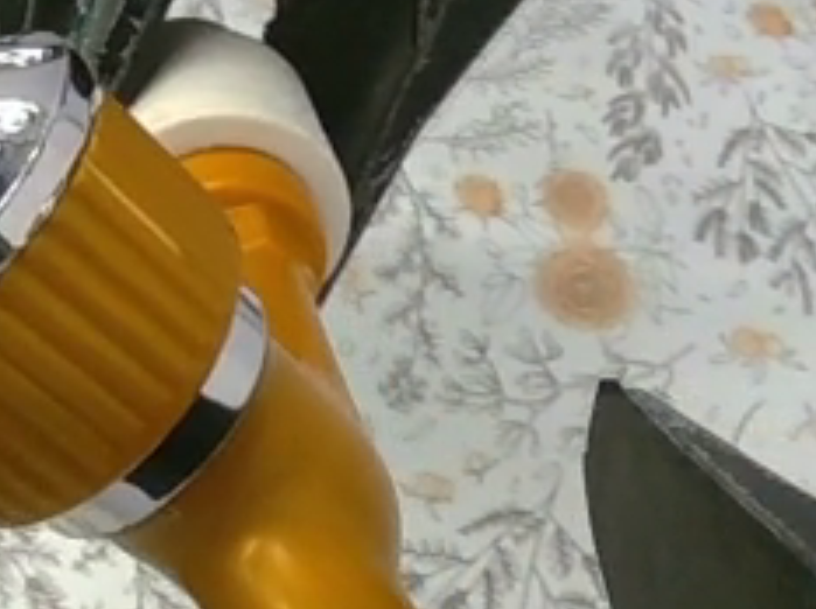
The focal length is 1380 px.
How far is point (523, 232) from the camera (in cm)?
54.5
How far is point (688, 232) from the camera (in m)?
0.550
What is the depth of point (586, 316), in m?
0.527
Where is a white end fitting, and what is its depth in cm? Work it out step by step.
Position in the image: (215, 92)
Endpoints: (160, 55), (349, 193)
Span in the image = √((349 - 160)² + (193 - 55)²) = 234 px
Actual span ≈ 3.4 cm
Distance from the camera = focal length · actual span / span in the image = 1380 · 3.4 / 234 = 20.1 cm
